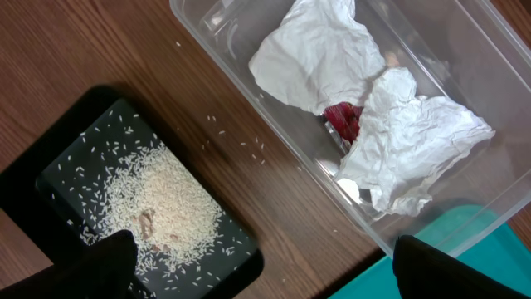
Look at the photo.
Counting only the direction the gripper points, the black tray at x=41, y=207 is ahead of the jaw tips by 19.4 cm.
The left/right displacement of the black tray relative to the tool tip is 27.7 cm left.
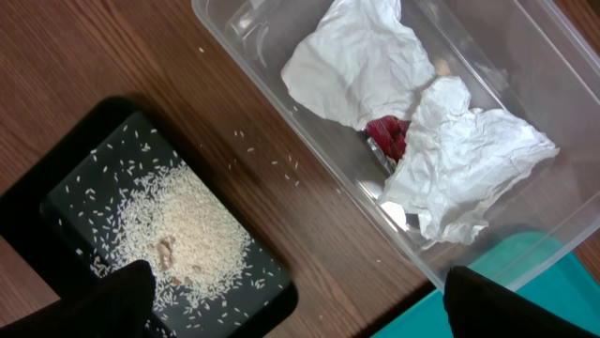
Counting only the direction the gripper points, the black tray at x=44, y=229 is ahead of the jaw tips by 19.5 cm.
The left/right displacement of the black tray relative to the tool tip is 28.0 cm left.
